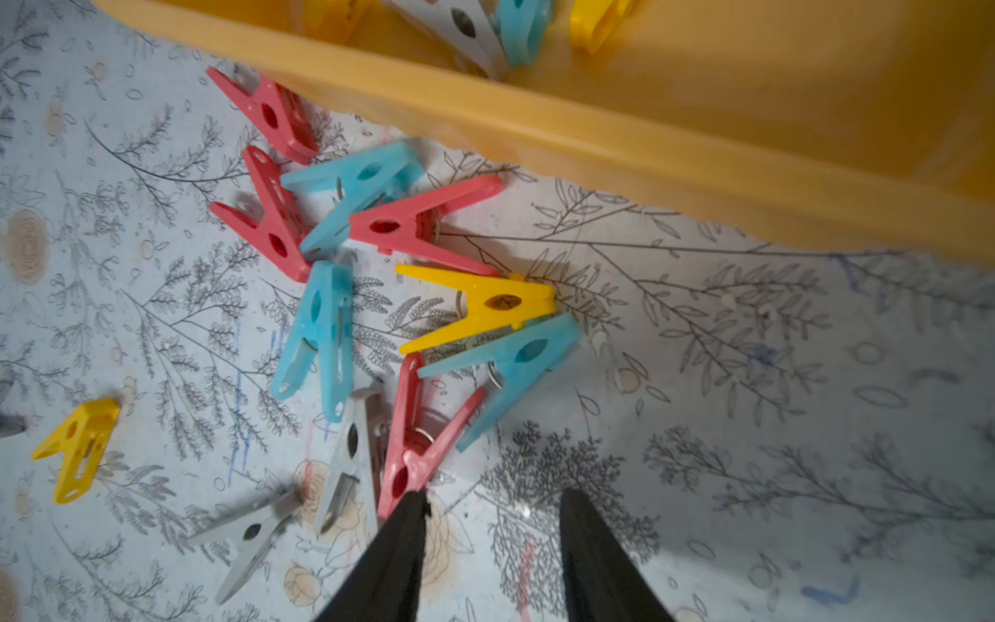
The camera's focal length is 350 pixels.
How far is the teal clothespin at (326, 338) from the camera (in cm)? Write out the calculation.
True size ≈ 2.3 cm
Edge pixels: (292, 327), (352, 348)
Size in the image = sqrt((352 - 292)^2 + (348 - 327)^2) = 64 px
Depth = focal length * true size / size in the image = 350 * 2.3 / 64 = 12.6 cm
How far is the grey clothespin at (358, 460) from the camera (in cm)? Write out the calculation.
True size ≈ 1.9 cm
Edge pixels: (331, 458), (382, 463)
Size in the image = sqrt((382 - 331)^2 + (463 - 458)^2) = 51 px
Depth = focal length * true size / size in the image = 350 * 1.9 / 51 = 13.0 cm
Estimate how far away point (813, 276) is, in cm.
9.9
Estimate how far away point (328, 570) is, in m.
0.15
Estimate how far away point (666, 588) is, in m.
0.11
